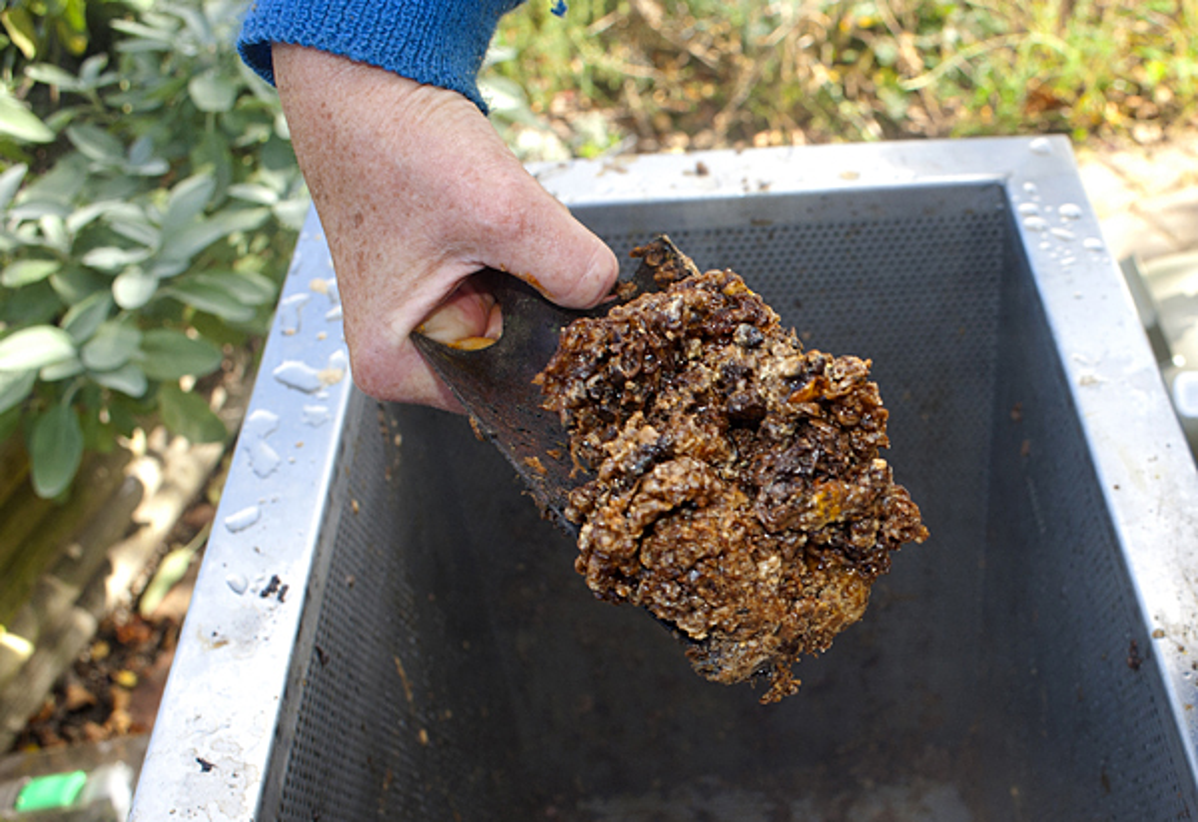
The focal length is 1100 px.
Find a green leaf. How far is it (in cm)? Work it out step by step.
Location: (212, 232)
Edge pixels: (164, 252), (268, 210)
Size in the image = √((268 − 164)² + (252 − 210)²) = 112 px
True size ≈ 6.0 cm
Depth = focal length × true size ÷ size in the image = 1100 × 6.0 ÷ 112 = 58.9 cm
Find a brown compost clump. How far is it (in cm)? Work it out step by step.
Location: (725, 473)
Edge pixels: (633, 254), (821, 649)
Size in the image = √((821 − 633)² + (649 − 254)²) = 437 px
True size ≈ 15.1 cm
Depth = focal length × true size ÷ size in the image = 1100 × 15.1 ÷ 437 = 38.0 cm
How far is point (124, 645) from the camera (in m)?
0.752
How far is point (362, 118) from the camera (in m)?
0.399
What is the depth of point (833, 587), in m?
0.384
